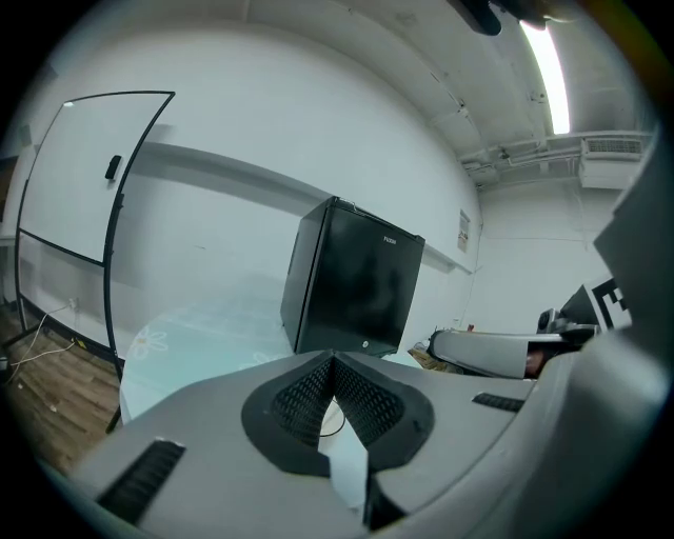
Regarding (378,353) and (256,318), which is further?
(256,318)

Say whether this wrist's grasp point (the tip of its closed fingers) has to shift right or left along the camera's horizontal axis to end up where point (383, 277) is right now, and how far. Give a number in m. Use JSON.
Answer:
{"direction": "right", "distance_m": 0.137}

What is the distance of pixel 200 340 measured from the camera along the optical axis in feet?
1.166

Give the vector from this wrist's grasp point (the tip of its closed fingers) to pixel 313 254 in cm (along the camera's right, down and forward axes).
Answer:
(-7.2, -9.5, 30.7)

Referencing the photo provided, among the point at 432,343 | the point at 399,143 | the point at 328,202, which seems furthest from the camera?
the point at 399,143

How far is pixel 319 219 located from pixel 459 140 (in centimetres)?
247.8

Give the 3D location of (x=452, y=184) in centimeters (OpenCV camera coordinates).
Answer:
(143.5, -106.7, 159.7)

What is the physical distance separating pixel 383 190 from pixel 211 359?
1.304 m

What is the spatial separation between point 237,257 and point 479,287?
3.062 m

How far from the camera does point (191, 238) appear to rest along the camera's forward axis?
68.9cm

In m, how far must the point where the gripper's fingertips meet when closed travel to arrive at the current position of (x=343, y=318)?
0.339

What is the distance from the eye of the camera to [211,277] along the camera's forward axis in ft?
2.505

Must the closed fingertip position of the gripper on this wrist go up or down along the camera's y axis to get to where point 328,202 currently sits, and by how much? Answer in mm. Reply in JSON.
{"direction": "up", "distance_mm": 234}

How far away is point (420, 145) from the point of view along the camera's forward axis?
4.133ft

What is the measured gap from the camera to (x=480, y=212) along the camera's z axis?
84.72 inches

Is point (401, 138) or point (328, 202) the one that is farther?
point (401, 138)

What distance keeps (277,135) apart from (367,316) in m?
1.020

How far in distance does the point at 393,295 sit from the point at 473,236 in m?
2.526

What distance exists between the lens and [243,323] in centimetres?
54.2

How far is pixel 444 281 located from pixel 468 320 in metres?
0.917

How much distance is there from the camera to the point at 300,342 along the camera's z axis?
0.403m

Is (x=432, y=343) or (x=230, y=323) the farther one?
(x=230, y=323)

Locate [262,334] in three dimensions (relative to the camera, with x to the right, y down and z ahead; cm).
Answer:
(-26.5, 23.0, 51.5)

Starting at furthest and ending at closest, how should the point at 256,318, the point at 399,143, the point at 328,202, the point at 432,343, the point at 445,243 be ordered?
the point at 445,243 > the point at 399,143 > the point at 256,318 > the point at 328,202 > the point at 432,343

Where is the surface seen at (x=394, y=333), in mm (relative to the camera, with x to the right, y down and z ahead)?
(210, 234, 545)

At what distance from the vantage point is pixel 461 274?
203.4cm

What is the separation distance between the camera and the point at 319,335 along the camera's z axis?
16.33 inches
